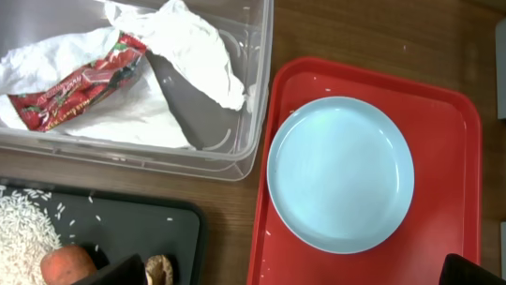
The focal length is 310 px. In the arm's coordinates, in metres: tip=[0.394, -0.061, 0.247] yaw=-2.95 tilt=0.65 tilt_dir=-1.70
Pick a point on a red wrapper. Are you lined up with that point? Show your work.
Red wrapper: pixel (46, 109)
Spot straight below the gripper: (240, 226)
Gap right in the image ~ -0.184 m
Gap up in the image ~ 0.108 m
Image right, in the arm's axes = (cos(yaw), sin(yaw)) = (cos(-2.95), sin(-2.95)) = (-0.982, -0.190)
Image up, in the arm's axes = (-sin(yaw), cos(yaw)) = (0.190, -0.982)
Move = gap right * image right + gap up * image up = -0.184 * (-0.982, -0.190) + 0.108 * (0.190, -0.982) = (0.201, -0.071) m
Target = tip + move = (0.394, -0.061) + (0.201, -0.071) = (0.595, -0.132) m
Length of the move = sqrt(0.201**2 + (-0.071)**2) = 0.213 m
Lined up (within 0.02 m)? 0.213 >= 0.02, so no
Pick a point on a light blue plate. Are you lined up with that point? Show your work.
Light blue plate: pixel (339, 171)
Spot straight below the gripper: (240, 226)
Gap right in the image ~ 0.117 m
Gap up in the image ~ 0.067 m
Image right, in the arm's axes = (cos(yaw), sin(yaw)) = (cos(-2.95), sin(-2.95)) = (-0.982, -0.190)
Image up, in the arm's axes = (-sin(yaw), cos(yaw)) = (0.190, -0.982)
Move = gap right * image right + gap up * image up = 0.117 * (-0.982, -0.190) + 0.067 * (0.190, -0.982) = (-0.102, -0.088) m
Target = tip + move = (0.394, -0.061) + (-0.102, -0.088) = (0.292, -0.149) m
Length of the move = sqrt((-0.102)**2 + (-0.088)**2) = 0.135 m
Lined up (within 0.02 m)? 0.135 >= 0.02, so no
